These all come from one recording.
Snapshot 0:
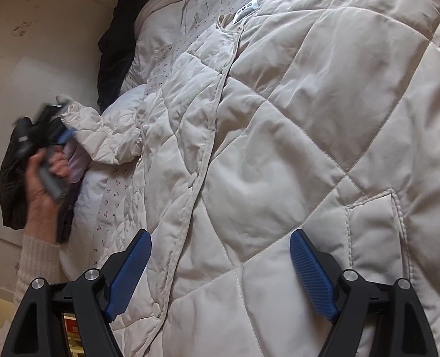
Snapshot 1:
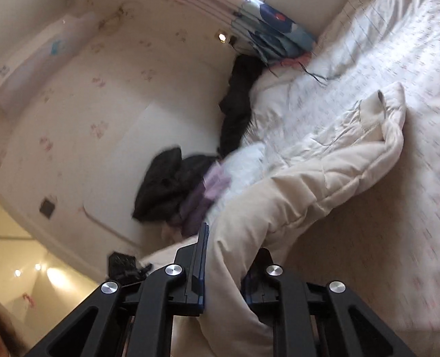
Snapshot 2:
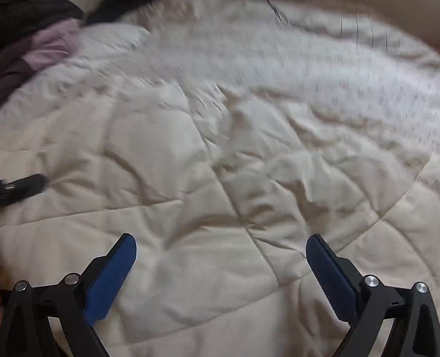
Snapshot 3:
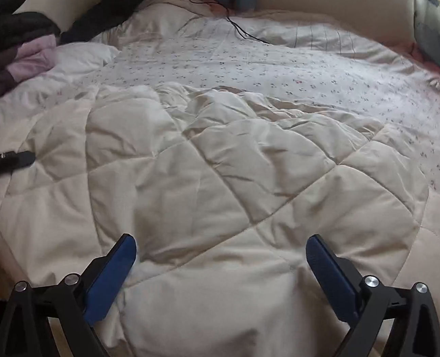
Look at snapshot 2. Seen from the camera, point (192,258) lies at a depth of 0.15 m.
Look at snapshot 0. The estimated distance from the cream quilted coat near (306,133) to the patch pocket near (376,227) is 0.07 m.
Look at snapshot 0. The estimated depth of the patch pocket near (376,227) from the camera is 0.07 m.
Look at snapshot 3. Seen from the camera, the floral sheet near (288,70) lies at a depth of 0.41 m.
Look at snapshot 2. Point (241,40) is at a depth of 0.45 m.
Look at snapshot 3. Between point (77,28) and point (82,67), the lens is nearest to point (82,67).
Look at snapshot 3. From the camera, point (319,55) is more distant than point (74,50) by 0.09 m.
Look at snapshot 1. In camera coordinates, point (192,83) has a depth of 1.37 m.
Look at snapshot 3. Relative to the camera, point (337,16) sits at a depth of 0.67 m.
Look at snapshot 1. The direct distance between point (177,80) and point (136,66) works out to 0.33 m.
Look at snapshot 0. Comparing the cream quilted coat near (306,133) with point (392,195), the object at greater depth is the cream quilted coat near (306,133).
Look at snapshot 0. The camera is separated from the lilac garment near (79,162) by 0.48 m.
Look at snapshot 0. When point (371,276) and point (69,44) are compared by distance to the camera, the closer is point (371,276).
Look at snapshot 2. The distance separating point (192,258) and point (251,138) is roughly 0.13 m.
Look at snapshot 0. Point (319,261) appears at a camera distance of 0.08 m.
